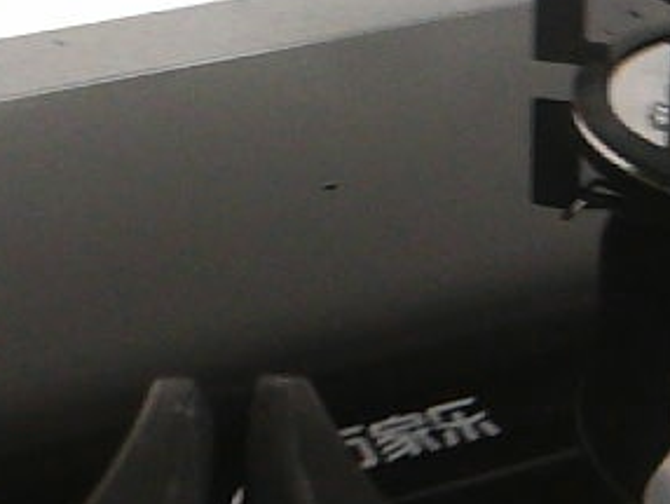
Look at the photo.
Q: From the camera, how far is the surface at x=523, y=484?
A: About 27.8cm.
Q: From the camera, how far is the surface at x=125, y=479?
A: About 8.7cm.
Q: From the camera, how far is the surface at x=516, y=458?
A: About 28.7cm.
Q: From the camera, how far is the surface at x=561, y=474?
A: About 28.1cm.
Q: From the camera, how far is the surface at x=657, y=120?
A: About 41.4cm.
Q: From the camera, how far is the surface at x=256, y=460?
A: About 9.9cm.
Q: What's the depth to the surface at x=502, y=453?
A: About 28.8cm.
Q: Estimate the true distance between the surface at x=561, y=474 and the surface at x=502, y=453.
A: About 1.5cm.
